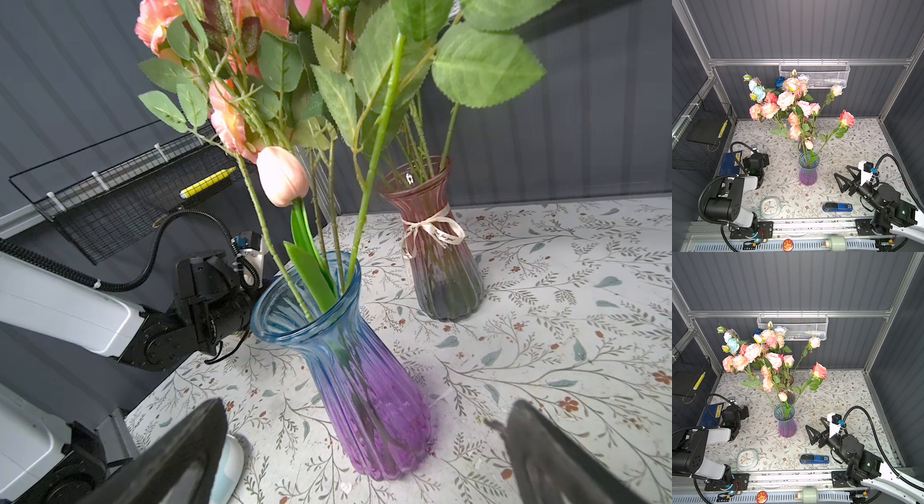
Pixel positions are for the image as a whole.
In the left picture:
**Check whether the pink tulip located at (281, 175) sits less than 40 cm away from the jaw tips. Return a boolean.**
True

